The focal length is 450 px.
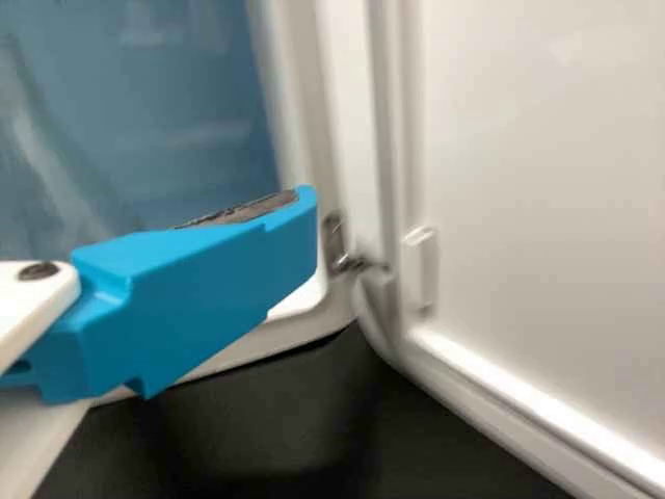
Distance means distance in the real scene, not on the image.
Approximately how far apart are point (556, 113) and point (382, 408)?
14.7cm

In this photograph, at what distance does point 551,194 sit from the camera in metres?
0.13

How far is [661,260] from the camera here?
0.12m

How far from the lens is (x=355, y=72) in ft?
0.56

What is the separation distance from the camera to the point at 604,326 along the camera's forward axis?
0.14 meters

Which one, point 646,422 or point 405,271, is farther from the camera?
point 405,271

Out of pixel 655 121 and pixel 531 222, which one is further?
pixel 531 222

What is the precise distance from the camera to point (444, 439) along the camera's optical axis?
197 millimetres

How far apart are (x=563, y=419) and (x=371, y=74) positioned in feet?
0.45

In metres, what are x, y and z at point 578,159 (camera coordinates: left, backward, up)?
(-0.068, -0.124, 0.025)

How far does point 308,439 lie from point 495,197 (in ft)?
0.44

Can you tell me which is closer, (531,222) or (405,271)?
(531,222)

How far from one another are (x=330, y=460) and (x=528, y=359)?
0.303 ft

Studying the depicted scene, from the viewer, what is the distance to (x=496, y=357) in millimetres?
175

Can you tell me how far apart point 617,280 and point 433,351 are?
0.279ft

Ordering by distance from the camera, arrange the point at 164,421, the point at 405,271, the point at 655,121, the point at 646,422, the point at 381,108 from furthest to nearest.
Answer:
the point at 164,421 → the point at 405,271 → the point at 381,108 → the point at 646,422 → the point at 655,121

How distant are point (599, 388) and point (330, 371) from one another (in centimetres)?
12.5

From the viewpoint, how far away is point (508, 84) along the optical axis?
13.1cm

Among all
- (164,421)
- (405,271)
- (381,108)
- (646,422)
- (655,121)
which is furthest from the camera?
(164,421)

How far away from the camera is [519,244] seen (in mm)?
149

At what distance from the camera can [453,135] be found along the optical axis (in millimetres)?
152

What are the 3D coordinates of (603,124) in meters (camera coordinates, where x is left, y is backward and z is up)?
(-0.070, -0.116, 0.032)

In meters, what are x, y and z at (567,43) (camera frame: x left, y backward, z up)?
(-0.060, -0.116, 0.052)
